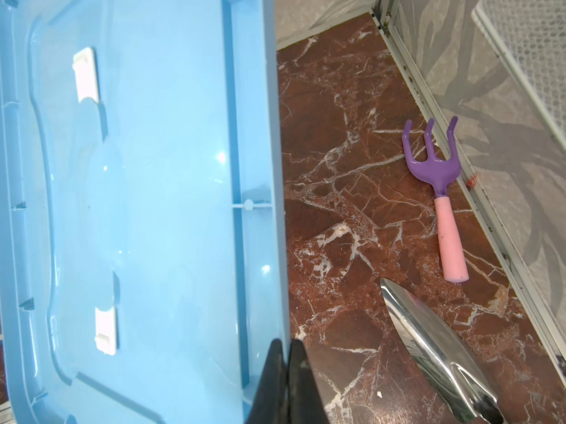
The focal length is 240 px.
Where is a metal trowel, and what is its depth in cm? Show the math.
Pixel: (430, 349)
Edges: (419, 368), (460, 339)
Span in the image = √((460 − 419)² + (368 − 339)²) = 50 px
Real span ≈ 5.9 cm
Depth = focal length × real span / span in the image = 240 × 5.9 / 50 = 28.3 cm
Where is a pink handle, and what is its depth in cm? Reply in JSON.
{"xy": [451, 240], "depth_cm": 30.2}
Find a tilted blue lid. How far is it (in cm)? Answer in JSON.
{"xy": [137, 184], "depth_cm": 13.1}
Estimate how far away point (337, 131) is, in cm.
38.4
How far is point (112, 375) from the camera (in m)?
0.152
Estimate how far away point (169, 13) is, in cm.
11.5
